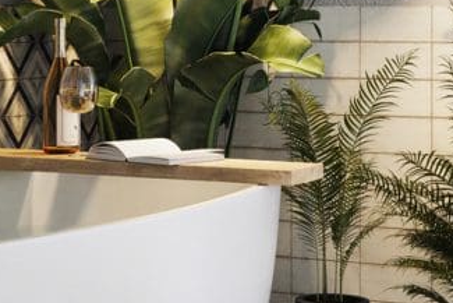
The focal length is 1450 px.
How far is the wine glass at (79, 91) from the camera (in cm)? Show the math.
Edges: (79, 61), (79, 115)
Actual size ~ 14.9 cm
Size in pixels = 115 - 61 = 54 px
Depth = focal length * actual size / size in pixels = 1450 * 14.9 / 54 = 400.1 cm
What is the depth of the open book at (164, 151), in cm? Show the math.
Edges: (90, 148), (224, 153)
Actual size ~ 34.2 cm
Size in pixels = sqrt((224 - 90)**2 + (153 - 148)**2) = 134 px
Depth = focal length * actual size / size in pixels = 1450 * 34.2 / 134 = 370.1 cm
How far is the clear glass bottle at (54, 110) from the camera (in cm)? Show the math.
Edges: (61, 18), (61, 153)
Actual size ~ 37.8 cm
Size in pixels = 153 - 18 = 135 px
Depth = focal length * actual size / size in pixels = 1450 * 37.8 / 135 = 406.0 cm
